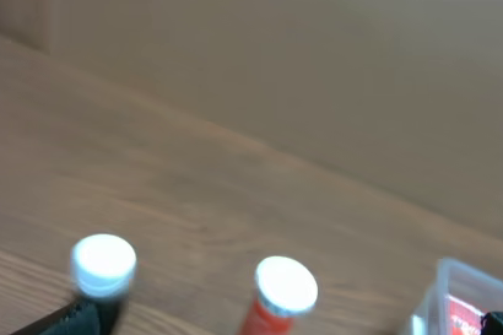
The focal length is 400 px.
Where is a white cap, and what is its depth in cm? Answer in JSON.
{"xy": [104, 254], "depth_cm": 21.7}
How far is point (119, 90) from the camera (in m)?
0.62
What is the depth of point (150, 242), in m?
0.39
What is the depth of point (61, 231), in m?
0.36
